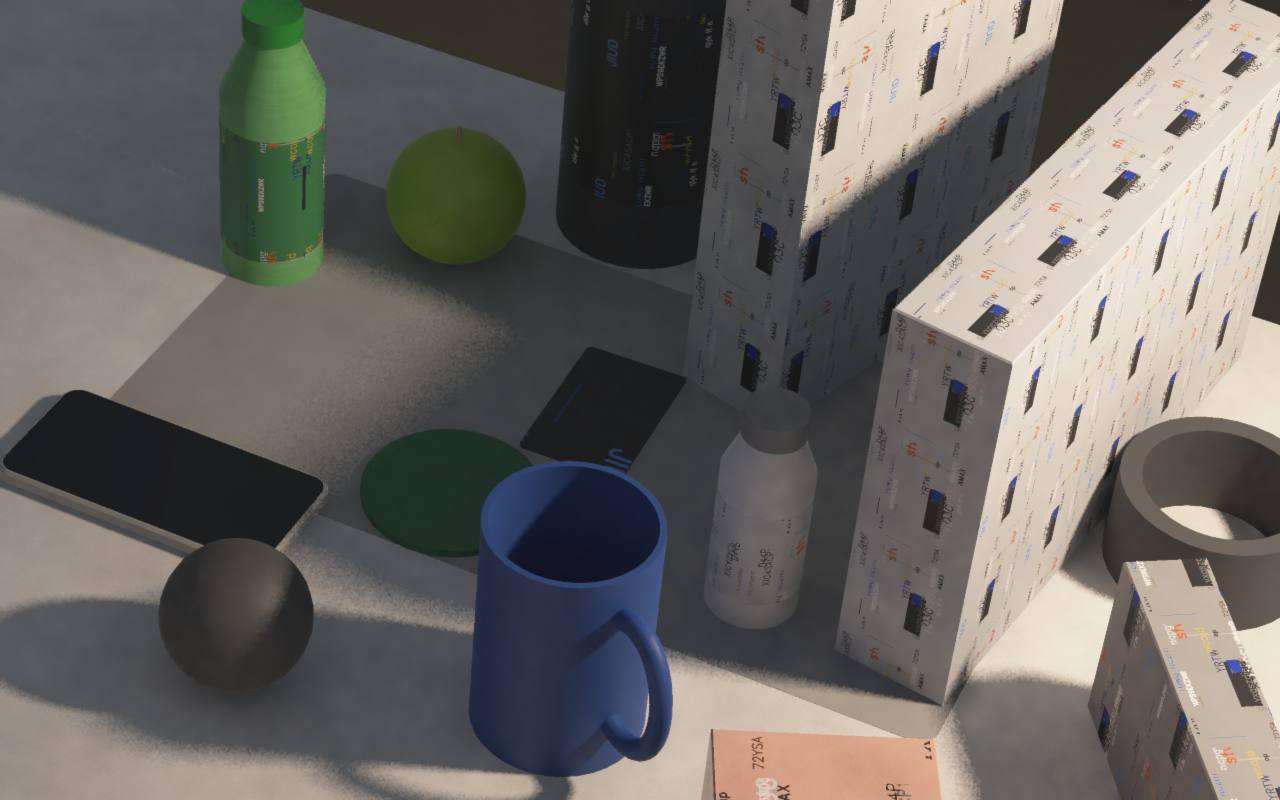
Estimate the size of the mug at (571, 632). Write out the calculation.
True span ~ 13.6 cm
Opposite edges: (571, 461), (571, 776)
Span in the image = 776 - 461 = 315 px
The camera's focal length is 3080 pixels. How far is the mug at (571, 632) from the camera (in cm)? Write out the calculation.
Depth = focal length * true span / span in the image = 3080 * 13.6 / 315 = 133.0 cm
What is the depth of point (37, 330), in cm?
151.9
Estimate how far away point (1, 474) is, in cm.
143.1
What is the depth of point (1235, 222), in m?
1.454
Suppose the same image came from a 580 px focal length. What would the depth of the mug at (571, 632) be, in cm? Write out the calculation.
Depth = focal length * true span / span in the image = 580 * 13.6 / 315 = 25.0 cm
